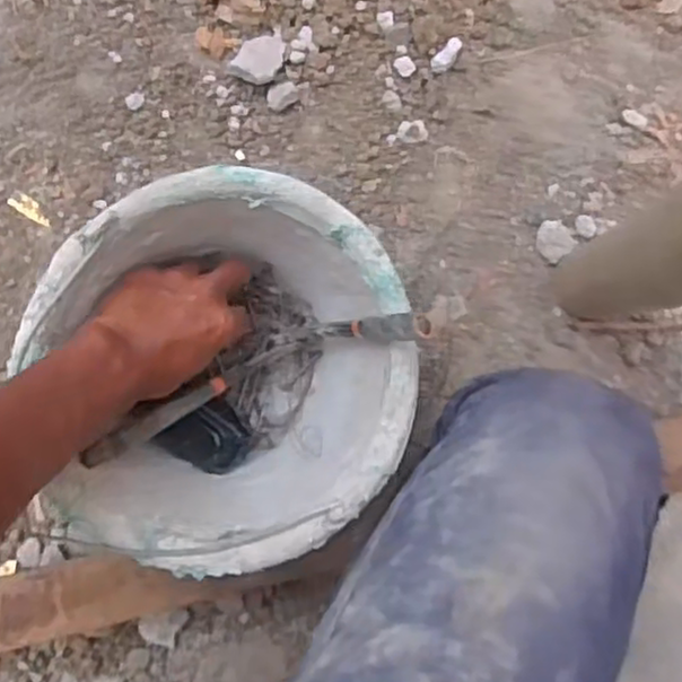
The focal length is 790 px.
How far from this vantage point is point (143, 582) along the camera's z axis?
2.046 ft

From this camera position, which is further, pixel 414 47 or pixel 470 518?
pixel 414 47

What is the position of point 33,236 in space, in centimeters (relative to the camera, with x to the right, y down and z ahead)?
(-27.3, -9.3, 67.9)

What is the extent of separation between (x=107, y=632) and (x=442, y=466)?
0.345 m

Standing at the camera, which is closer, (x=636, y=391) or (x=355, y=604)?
(x=355, y=604)

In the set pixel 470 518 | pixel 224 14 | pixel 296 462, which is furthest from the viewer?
pixel 224 14

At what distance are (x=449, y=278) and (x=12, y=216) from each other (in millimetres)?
389

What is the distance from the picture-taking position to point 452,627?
0.449 metres

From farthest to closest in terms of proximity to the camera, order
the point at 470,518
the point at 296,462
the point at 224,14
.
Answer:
the point at 224,14 → the point at 296,462 → the point at 470,518

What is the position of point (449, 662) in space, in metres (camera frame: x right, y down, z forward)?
(0.054, 0.161, 0.437)

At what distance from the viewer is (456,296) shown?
0.693 metres

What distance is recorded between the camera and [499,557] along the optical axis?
46.0 cm

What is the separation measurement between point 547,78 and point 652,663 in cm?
48.3

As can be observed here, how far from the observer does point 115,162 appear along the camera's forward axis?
67.0cm

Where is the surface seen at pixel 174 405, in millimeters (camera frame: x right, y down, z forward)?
(-122, 46, 581)

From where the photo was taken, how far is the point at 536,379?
1.836 feet

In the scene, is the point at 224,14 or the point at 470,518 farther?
the point at 224,14

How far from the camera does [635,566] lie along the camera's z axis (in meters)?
0.510

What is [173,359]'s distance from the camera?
0.538 meters

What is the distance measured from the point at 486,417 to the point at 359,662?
0.556 ft

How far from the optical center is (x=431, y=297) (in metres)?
0.692

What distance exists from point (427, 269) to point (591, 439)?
0.235 metres

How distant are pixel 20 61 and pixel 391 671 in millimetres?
578
